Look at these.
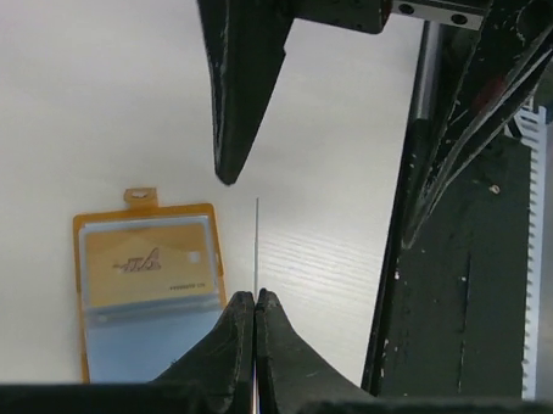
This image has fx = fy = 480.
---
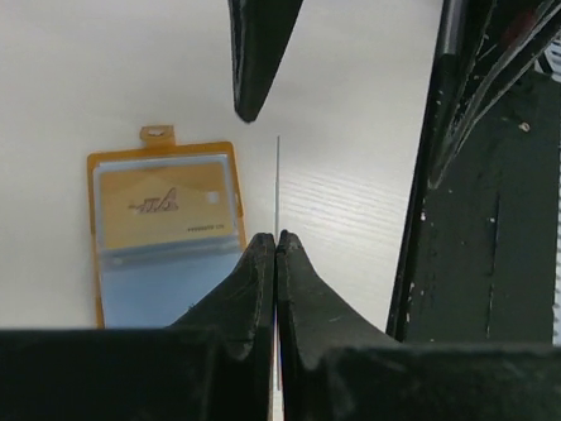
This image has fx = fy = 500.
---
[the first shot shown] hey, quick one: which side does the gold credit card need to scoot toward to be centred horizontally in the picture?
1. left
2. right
2
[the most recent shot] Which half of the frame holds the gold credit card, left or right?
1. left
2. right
1
